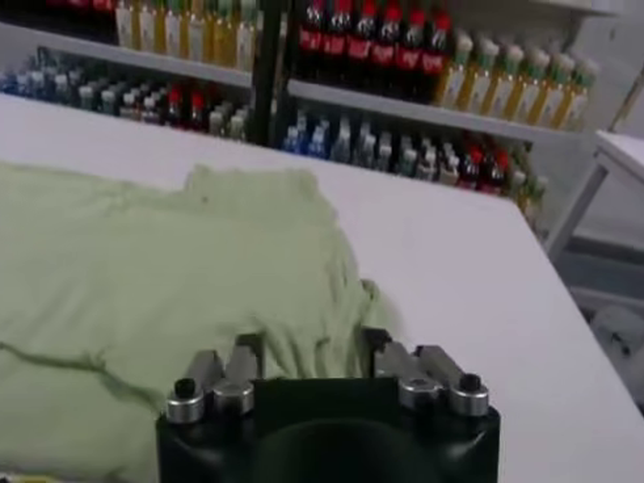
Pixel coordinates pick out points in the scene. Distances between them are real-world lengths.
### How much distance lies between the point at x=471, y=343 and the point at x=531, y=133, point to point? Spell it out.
One hundred twelve centimetres.

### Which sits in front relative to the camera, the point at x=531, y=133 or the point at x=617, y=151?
The point at x=617, y=151.

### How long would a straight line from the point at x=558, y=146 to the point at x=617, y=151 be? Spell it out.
Twenty-seven centimetres.

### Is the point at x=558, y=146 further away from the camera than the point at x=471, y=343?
Yes.

